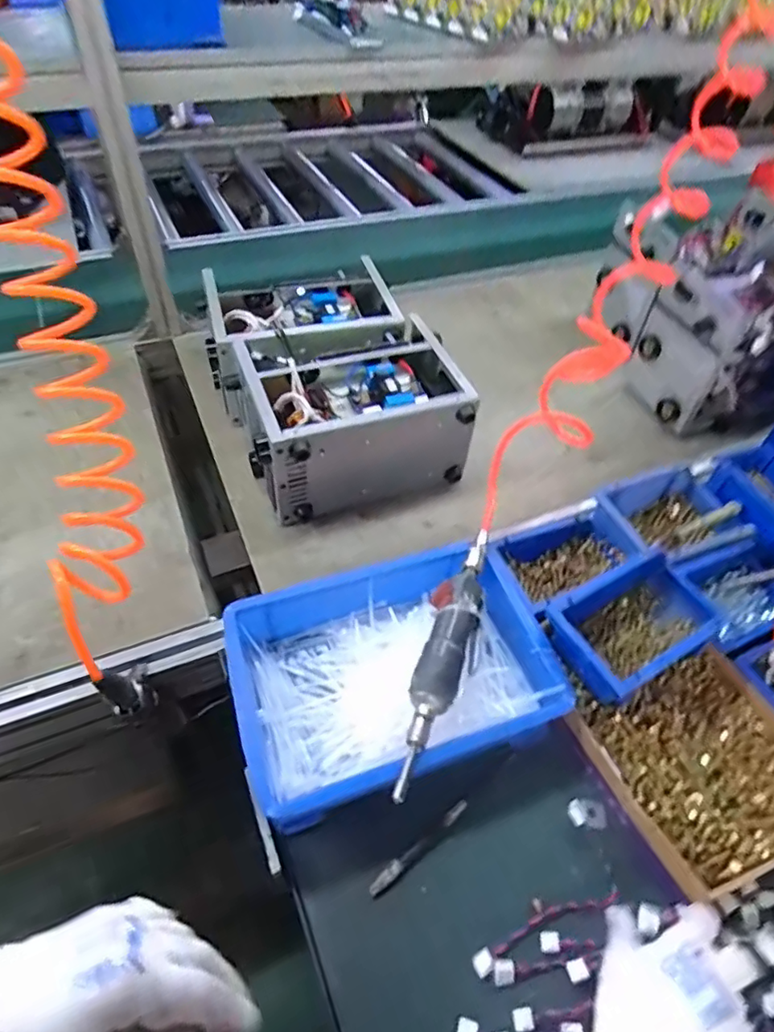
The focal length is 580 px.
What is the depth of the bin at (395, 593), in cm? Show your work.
Edges: (238, 726), (531, 608)
Real size parallel to the image plane ≈ 31.5 cm
Apparent size = sqrt((531 - 238)^2 + (726 - 608)^2) = 316 px
Distance from the camera = focal length * real size / apparent size = 580 * 31.5 / 316 = 57.8 cm
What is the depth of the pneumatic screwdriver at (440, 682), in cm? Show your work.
Edges: (484, 530), (395, 802)
Real size parallel to the image plane ≈ 27.1 cm
Apparent size = sqrt((484 - 395)^2 + (802 - 530)^2) = 286 px
Distance from the camera = focal length * real size / apparent size = 580 * 27.1 / 286 = 55.0 cm
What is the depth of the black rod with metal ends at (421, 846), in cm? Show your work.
Edges: (369, 894), (467, 802)
Real size parallel to the image plane ≈ 11.9 cm
Apparent size = sqrt((467 - 369)^2 + (894 - 802)^2) = 134 px
Distance from the camera = focal length * real size / apparent size = 580 * 11.9 / 134 = 51.5 cm
